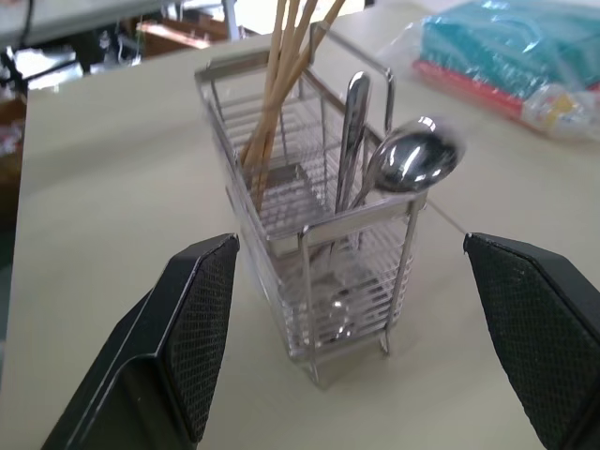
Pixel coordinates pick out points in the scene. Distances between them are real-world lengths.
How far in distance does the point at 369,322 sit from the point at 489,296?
0.15 metres

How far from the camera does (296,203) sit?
349 millimetres

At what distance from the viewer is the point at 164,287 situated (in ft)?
0.23

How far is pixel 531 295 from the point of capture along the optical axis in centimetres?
7.2

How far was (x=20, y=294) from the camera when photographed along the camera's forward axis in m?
0.34

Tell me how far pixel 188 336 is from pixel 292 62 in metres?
0.26

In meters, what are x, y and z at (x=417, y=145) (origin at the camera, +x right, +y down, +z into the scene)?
(0.059, -0.038, 0.176)

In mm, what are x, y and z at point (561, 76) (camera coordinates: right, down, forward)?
(320, -180, 438)

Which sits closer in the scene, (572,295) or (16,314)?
(572,295)

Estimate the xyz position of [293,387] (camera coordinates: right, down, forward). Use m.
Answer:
(-0.001, 0.111, 0.250)

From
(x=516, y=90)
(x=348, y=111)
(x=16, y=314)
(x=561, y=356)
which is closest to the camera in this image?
(x=561, y=356)

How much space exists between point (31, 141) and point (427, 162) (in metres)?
0.59

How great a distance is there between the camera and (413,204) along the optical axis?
171 millimetres

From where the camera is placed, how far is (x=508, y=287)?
3.15 inches

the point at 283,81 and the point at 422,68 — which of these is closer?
the point at 283,81

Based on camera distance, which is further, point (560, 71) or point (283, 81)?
point (560, 71)

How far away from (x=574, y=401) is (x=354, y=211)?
0.11 metres

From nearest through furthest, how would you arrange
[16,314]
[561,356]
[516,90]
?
[561,356] < [16,314] < [516,90]

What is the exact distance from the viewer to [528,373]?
7.3 cm

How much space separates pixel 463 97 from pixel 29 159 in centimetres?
61.8

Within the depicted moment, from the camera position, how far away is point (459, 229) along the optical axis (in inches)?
13.25

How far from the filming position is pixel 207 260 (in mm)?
79
